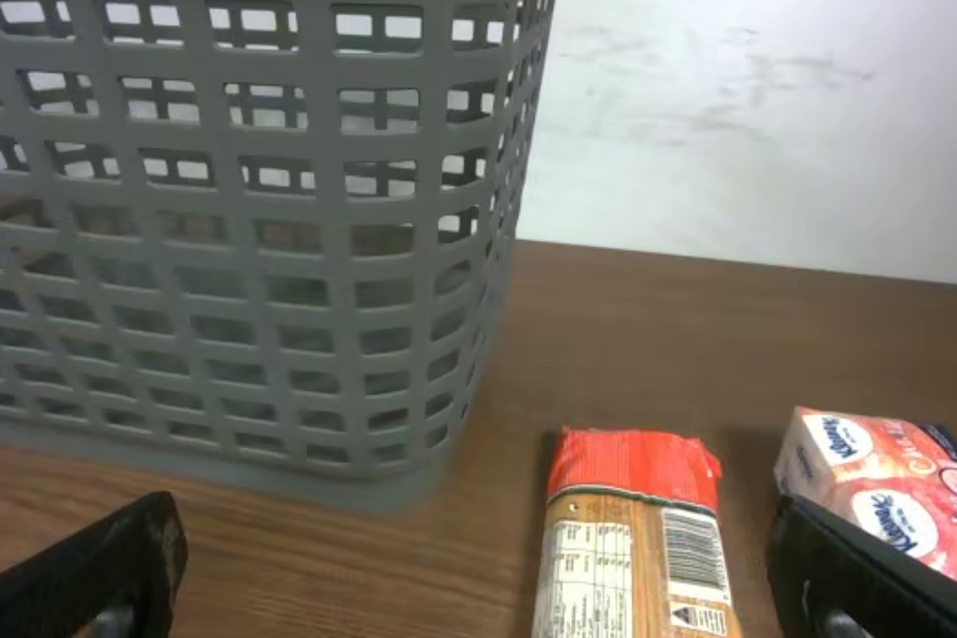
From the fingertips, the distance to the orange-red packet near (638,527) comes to 204 millimeters.
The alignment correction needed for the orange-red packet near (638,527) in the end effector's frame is 74 millimeters right and 134 millimeters down.
